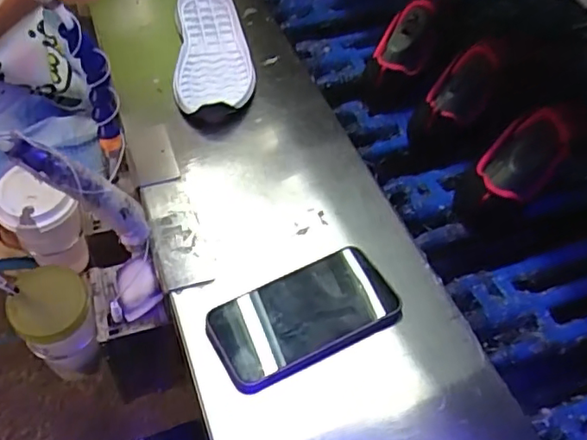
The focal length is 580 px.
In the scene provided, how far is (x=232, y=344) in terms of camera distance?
0.49m

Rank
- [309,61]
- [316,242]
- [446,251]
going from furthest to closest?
[309,61]
[446,251]
[316,242]

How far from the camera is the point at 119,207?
1.682ft

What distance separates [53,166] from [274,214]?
226 millimetres

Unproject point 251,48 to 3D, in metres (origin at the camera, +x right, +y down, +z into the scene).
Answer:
(-0.056, -0.228, 0.766)

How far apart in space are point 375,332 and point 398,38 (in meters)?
0.37

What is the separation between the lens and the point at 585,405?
530 mm

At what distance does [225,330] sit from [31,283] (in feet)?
0.69

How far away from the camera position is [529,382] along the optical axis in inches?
21.38

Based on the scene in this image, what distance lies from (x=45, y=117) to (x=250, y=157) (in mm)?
380

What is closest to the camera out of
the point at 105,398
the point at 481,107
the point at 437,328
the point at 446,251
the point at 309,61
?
the point at 437,328

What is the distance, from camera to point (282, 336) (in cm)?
49.1

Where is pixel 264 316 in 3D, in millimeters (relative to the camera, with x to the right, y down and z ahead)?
(-26, 85, 507)

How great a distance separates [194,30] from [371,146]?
292 mm

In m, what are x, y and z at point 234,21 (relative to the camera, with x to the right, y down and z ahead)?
(-0.082, -0.275, 0.793)

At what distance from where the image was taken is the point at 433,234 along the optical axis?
64.8 centimetres

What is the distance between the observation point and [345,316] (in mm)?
507

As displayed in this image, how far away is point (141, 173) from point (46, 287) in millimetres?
156

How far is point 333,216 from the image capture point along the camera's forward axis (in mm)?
603

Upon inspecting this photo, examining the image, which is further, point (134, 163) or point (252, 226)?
point (134, 163)

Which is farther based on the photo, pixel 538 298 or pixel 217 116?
pixel 217 116

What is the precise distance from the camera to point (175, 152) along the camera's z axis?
64.7 centimetres

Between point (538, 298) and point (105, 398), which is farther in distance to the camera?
point (105, 398)
